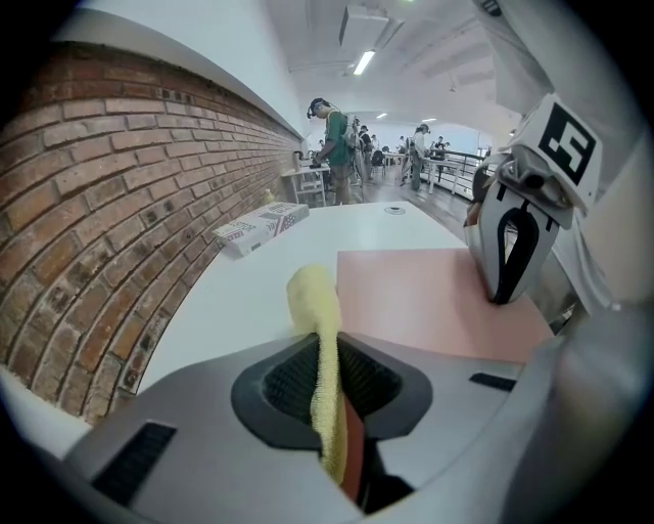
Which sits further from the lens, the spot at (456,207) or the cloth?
the spot at (456,207)
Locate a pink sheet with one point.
(430,297)
